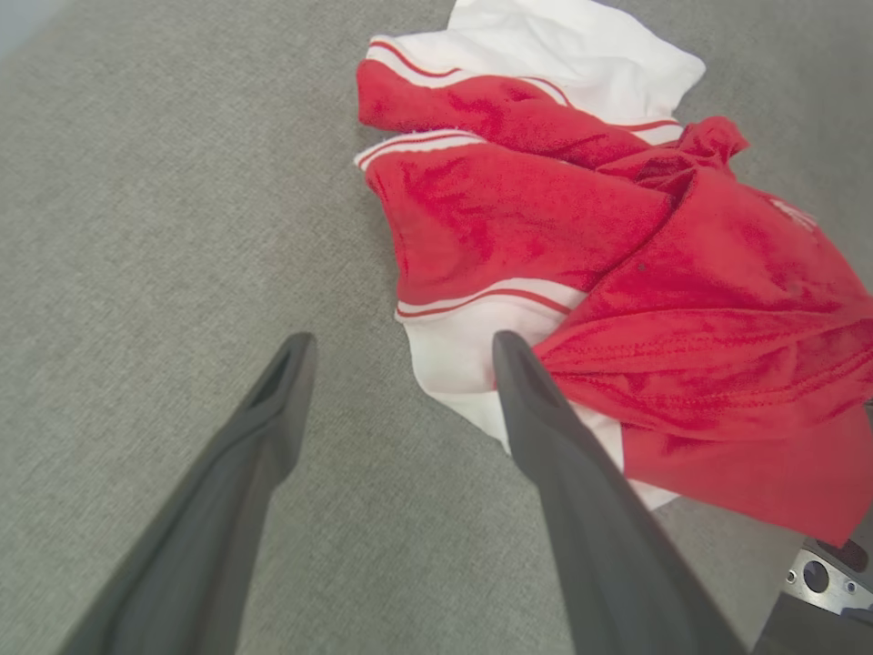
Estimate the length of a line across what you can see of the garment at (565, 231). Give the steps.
True size ~ 24.5 cm
Edges: (358, 100), (869, 424)
Size in the image = sqrt((869 - 358)**2 + (424 - 100)**2) = 605 px
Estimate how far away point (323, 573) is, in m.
0.169
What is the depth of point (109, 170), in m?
0.211
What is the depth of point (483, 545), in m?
0.178
